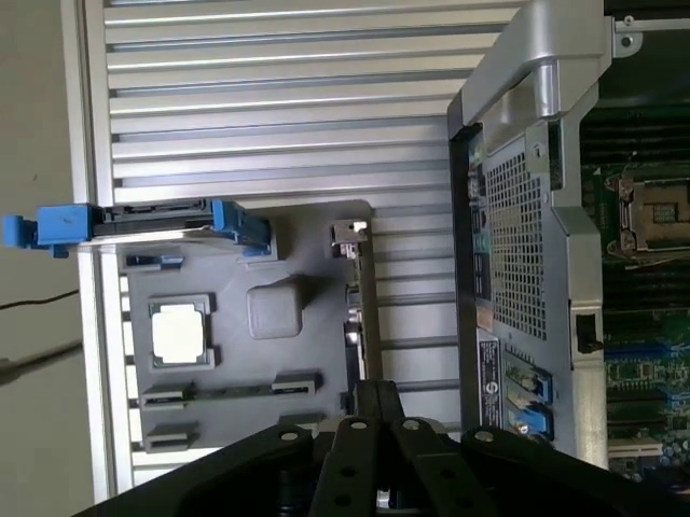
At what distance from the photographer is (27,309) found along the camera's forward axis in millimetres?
1197

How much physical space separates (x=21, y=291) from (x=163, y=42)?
1.146 metres

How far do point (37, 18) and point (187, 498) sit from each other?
5.084 feet

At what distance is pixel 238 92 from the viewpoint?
0.377 m

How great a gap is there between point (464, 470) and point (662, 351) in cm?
37.1

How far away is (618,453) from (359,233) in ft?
0.980

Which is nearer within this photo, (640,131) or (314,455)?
(314,455)

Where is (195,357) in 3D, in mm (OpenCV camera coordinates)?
(-127, 80, 361)

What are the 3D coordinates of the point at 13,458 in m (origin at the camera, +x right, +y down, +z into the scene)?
(-0.954, 0.561, 1.212)

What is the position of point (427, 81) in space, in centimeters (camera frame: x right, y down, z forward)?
(7.2, -16.1, 37.5)

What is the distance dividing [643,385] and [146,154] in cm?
47.9

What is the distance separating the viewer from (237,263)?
0.370m

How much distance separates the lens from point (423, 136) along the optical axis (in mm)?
377

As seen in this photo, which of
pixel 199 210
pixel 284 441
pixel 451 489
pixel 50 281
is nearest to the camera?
pixel 451 489

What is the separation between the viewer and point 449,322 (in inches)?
14.99

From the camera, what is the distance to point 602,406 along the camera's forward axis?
210 millimetres

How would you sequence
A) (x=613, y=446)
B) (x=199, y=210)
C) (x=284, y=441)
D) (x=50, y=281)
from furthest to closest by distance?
(x=50, y=281), (x=613, y=446), (x=199, y=210), (x=284, y=441)

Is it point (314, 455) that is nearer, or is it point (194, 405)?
point (314, 455)

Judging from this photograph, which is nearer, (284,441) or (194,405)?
(284,441)

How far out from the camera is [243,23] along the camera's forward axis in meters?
0.374

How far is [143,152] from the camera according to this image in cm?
37.7

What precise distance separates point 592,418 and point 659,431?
8.67 inches

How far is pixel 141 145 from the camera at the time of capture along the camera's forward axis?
37.7 cm
